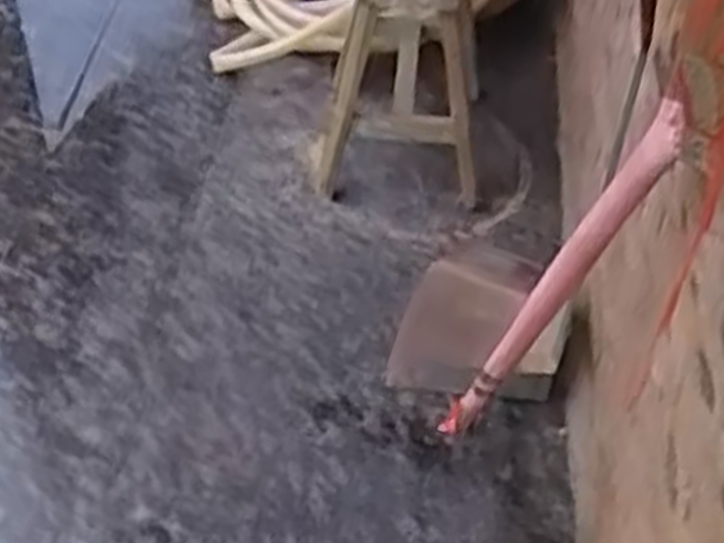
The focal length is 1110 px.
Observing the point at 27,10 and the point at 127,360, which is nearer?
the point at 127,360

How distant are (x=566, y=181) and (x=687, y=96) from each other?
57.2 centimetres

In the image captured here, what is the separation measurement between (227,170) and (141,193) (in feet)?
0.406

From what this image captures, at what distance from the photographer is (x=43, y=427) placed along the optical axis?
4.460 ft

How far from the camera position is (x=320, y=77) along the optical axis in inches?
62.47

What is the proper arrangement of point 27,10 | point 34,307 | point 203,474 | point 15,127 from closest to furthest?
point 203,474, point 34,307, point 15,127, point 27,10

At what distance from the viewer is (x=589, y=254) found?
106.8 centimetres

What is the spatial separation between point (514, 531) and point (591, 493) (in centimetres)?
9.8

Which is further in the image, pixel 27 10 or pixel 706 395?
pixel 27 10

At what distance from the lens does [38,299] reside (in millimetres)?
1465

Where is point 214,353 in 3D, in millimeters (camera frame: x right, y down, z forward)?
(-188, 105, 1399)

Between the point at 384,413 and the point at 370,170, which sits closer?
the point at 384,413

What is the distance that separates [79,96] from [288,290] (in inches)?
19.07

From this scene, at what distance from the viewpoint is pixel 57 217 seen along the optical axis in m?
1.532

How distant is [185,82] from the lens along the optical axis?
1643 millimetres

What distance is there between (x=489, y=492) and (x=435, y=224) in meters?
0.373

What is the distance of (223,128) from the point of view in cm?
158.8

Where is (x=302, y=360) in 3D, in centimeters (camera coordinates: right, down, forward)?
(-7.6, 11.3, 138.6)

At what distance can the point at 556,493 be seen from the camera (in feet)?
4.222

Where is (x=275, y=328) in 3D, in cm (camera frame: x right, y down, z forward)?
(-11.1, 7.5, 141.8)

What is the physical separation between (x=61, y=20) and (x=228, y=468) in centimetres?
94.7

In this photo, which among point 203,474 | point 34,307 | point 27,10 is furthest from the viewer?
point 27,10

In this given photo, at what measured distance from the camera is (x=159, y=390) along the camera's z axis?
4.481 ft
